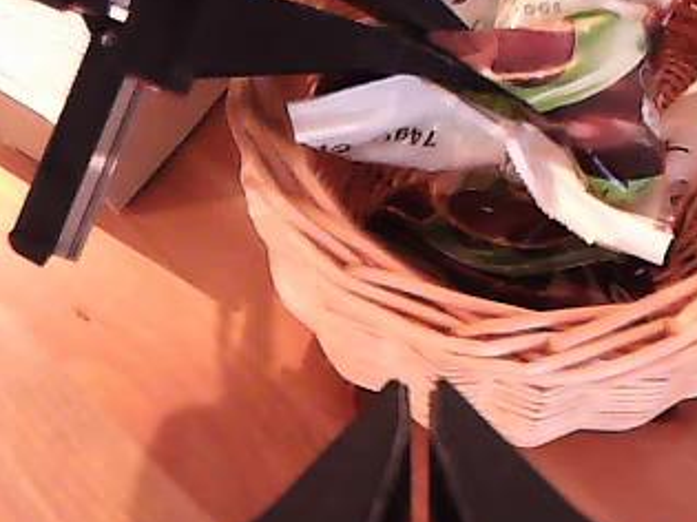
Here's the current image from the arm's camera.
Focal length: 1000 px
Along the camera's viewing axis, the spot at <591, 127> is 25 cm out.
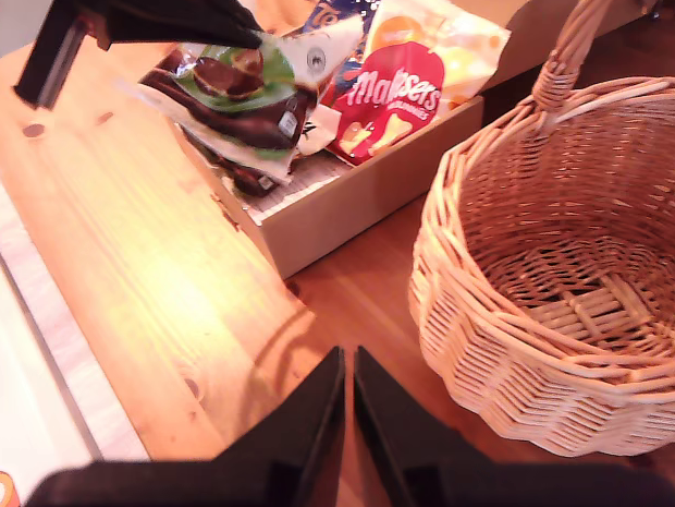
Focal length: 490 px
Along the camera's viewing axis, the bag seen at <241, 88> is 29 cm out.
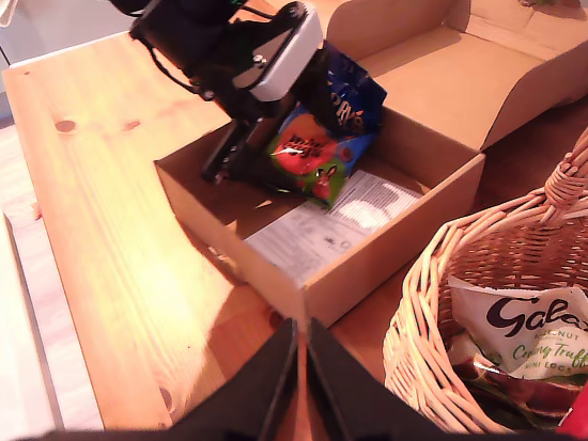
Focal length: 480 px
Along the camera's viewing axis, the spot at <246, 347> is 37 cm out.
